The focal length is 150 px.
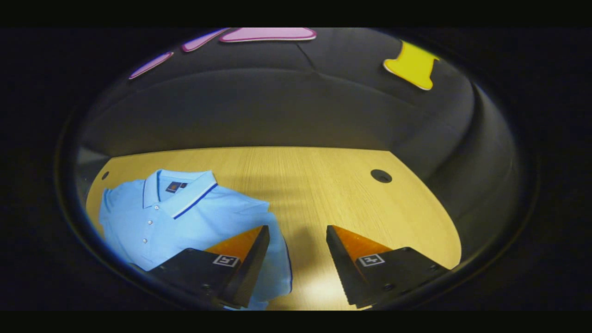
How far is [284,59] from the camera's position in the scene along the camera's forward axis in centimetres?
18.0

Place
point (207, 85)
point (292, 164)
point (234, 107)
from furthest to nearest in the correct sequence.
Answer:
point (292, 164)
point (234, 107)
point (207, 85)

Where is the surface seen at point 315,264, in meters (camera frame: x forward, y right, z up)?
(0.149, 0.024, -0.133)

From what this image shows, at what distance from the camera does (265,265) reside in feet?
0.46

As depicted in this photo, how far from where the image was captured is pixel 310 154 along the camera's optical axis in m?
0.36

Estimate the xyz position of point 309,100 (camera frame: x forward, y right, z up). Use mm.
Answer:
(265, 25, 159)

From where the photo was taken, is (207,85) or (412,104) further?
(412,104)

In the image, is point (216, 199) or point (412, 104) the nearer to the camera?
point (216, 199)

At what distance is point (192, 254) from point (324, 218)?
0.19 m

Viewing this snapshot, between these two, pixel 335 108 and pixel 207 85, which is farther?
pixel 335 108

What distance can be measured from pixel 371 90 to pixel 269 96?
0.714 ft

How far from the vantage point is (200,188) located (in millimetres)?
218

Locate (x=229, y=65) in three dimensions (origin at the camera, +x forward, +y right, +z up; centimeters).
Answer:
(17.0, -11.4, 20.0)

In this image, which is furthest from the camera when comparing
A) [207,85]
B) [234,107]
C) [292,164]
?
[292,164]

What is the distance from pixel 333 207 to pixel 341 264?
15.0 centimetres

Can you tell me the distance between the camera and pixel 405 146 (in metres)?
0.41

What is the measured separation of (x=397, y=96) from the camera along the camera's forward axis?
0.26 meters

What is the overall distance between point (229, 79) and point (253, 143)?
18.8 cm

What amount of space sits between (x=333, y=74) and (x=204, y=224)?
356 mm

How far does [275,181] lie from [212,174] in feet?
0.41

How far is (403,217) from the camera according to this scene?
8.57 inches

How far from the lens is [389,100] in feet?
0.88

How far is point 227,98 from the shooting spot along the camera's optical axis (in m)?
0.23
